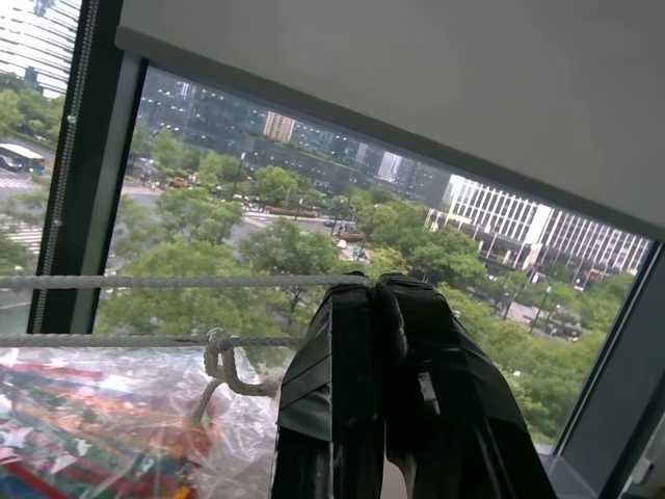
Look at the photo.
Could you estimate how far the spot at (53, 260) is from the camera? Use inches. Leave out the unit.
25.7
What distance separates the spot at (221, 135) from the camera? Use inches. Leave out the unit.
30.8
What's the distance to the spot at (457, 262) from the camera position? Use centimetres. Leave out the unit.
92.7
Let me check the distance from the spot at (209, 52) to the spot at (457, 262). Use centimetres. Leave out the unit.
65.6
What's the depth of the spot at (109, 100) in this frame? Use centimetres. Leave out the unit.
64.7
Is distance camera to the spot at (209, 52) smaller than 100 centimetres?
yes
